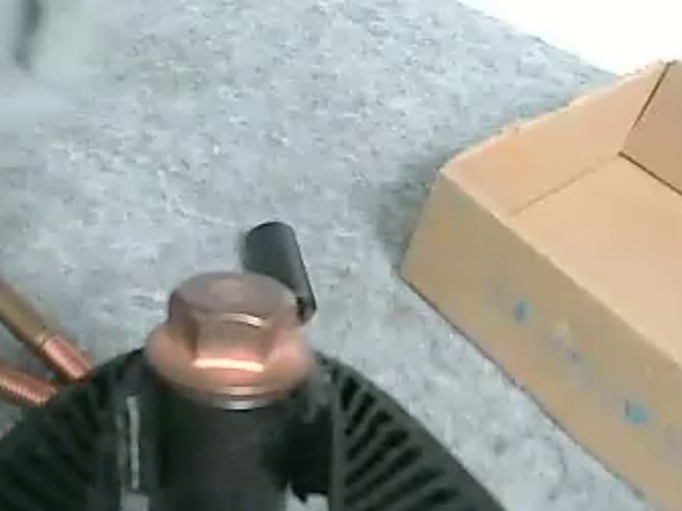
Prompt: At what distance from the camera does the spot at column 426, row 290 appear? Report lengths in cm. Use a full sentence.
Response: The camera sees the spot at column 426, row 290 at a depth of 32 centimeters.

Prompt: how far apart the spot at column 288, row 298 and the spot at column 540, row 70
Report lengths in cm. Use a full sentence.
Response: The straight-line distance between the spot at column 288, row 298 and the spot at column 540, row 70 is 37 centimeters.

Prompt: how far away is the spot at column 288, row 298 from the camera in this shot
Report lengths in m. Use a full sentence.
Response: The camera sees the spot at column 288, row 298 at a depth of 0.12 meters.

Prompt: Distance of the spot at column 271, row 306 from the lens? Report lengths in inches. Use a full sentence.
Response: The range from the camera to the spot at column 271, row 306 is 5 inches.

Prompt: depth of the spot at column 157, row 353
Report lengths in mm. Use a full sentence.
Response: The spot at column 157, row 353 sits 114 millimeters from the camera.

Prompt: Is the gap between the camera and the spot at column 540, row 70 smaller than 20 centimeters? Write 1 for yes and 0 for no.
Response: 0

